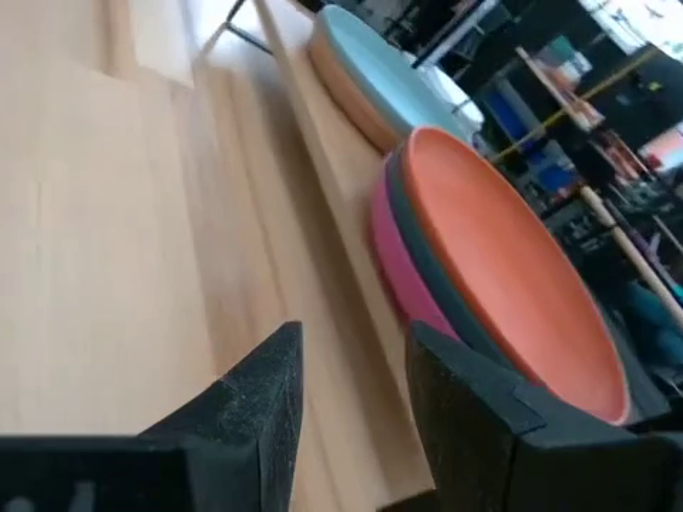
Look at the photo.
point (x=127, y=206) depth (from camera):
20.9 cm
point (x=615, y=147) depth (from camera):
253.4 cm
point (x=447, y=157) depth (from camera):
31.5 cm
